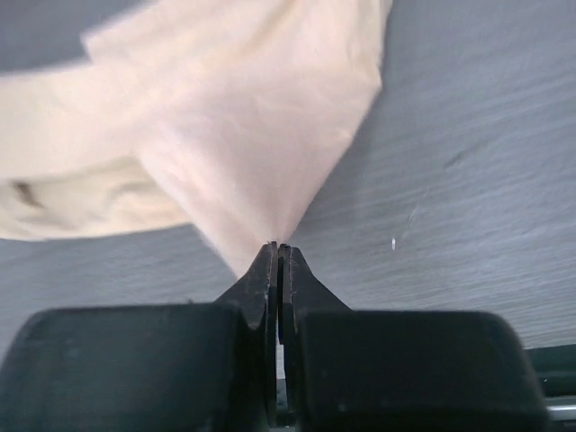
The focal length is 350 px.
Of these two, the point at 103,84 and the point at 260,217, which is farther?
the point at 103,84

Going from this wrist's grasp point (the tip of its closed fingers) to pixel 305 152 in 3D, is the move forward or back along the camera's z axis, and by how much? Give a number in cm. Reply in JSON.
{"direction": "forward", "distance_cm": 13.5}

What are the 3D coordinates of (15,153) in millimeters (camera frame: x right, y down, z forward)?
(-278, -63, 354)

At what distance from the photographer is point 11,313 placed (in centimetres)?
40.6

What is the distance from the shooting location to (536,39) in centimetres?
25.1

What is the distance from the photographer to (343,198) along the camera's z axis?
0.294m

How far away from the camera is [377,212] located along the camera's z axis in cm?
28.6

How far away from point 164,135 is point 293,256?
0.224 metres

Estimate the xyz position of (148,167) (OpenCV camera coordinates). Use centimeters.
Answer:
(-12.6, -4.2, 31.2)

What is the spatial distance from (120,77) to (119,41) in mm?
34

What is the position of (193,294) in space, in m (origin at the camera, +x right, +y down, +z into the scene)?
(-0.091, 0.076, 0.336)

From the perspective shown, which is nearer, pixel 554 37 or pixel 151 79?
pixel 554 37

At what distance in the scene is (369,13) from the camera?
262 mm

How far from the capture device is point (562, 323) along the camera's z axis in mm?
251

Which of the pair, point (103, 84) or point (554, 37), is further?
point (103, 84)

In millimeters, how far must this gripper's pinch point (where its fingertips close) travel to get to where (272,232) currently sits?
133

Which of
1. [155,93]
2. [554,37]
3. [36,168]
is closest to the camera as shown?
[554,37]

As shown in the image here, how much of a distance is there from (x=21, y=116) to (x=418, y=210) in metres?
0.392

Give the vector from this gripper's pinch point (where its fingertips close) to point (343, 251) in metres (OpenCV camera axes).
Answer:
(0.048, 0.012, 0.145)

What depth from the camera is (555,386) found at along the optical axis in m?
0.258

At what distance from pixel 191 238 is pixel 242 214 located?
0.263ft

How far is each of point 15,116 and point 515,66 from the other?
17.82 inches

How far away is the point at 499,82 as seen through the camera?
258 mm

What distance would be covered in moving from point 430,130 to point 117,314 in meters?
0.281

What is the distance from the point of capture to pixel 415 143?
276mm

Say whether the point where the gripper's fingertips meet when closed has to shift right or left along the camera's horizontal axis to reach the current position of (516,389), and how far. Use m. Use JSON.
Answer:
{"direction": "right", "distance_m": 0.022}

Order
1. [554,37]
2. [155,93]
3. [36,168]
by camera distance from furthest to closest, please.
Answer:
1. [36,168]
2. [155,93]
3. [554,37]
